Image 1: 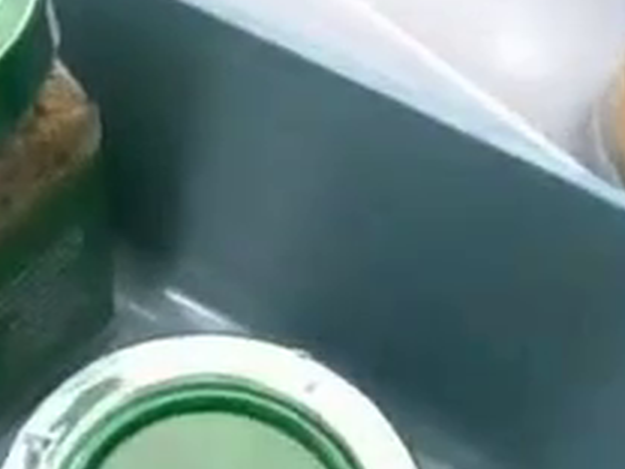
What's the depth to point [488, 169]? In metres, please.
Its depth is about 0.159 m.
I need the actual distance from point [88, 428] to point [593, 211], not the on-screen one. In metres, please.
It's about 0.091 m.
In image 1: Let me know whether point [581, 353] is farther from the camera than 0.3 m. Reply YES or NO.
NO
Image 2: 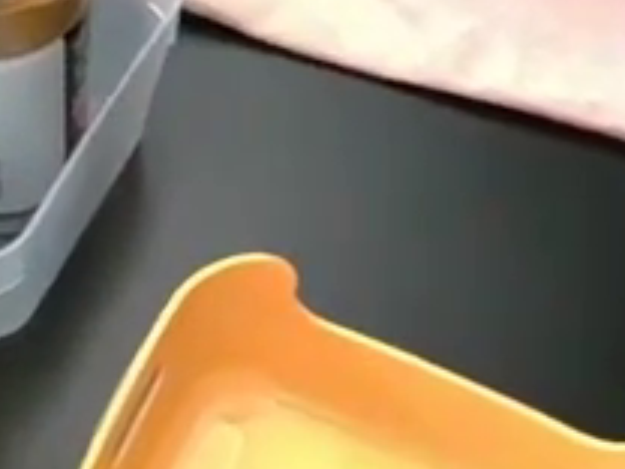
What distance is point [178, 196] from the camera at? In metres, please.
Point [178, 196] sits about 0.344 m away.
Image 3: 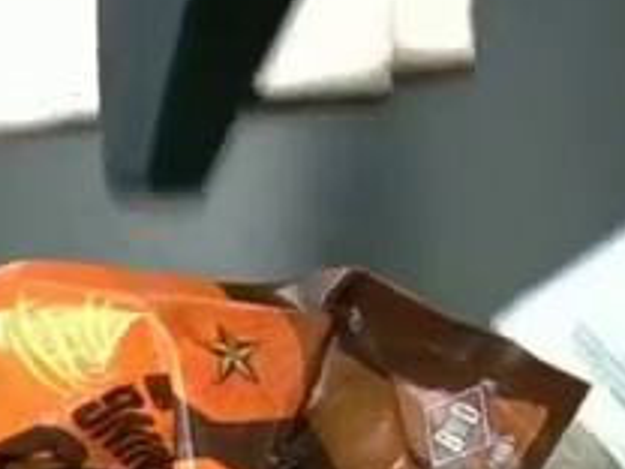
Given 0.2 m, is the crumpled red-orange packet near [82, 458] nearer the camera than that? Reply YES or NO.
YES
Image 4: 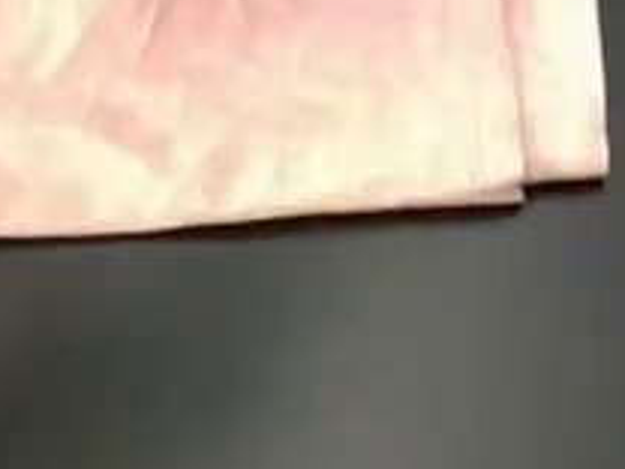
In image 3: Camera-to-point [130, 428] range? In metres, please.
Estimated at 0.097 m.
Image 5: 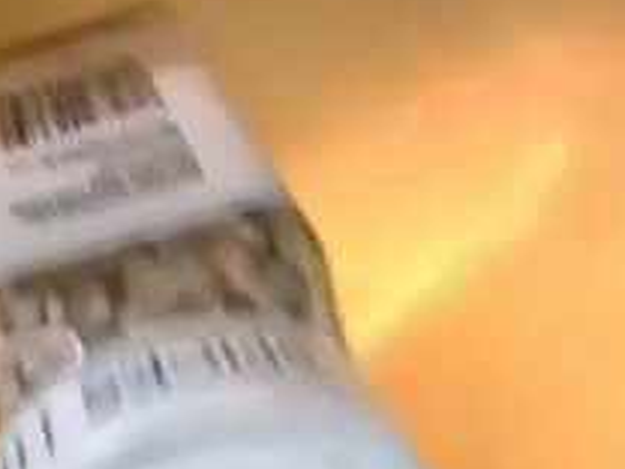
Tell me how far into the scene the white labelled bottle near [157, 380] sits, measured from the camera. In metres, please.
Somewhere near 0.087 m.
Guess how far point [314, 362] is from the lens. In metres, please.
It's 0.093 m away.
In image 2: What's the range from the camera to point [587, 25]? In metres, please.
Point [587, 25] sits about 0.419 m away.
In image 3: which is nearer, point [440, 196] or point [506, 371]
That would be point [506, 371].
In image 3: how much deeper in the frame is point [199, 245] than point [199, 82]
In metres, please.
Roughly 0.212 m farther from the camera.
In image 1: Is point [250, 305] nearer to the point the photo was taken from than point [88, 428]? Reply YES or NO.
NO
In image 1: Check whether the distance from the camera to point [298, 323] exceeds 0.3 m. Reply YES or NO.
NO
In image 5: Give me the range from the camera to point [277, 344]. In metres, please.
Estimated at 0.093 m.
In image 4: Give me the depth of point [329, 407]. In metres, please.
The camera is 0.284 m from point [329, 407].
